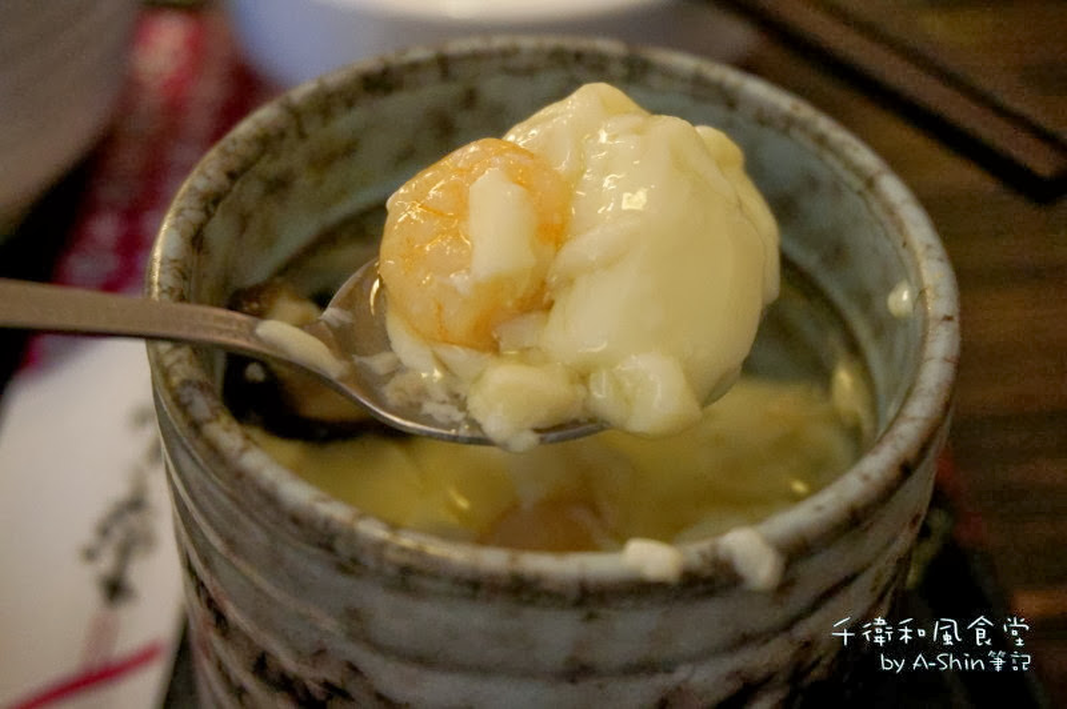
Of the surface at (322,164) and the glazed bowl rim, the one sitting further away is the surface at (322,164).
The picture puts the cooked shrimp at a depth of 7 in.
The direct distance between the cooked shrimp seen at (472,243) and the glazed bowl rim seen at (562,569) works out to 2 in.
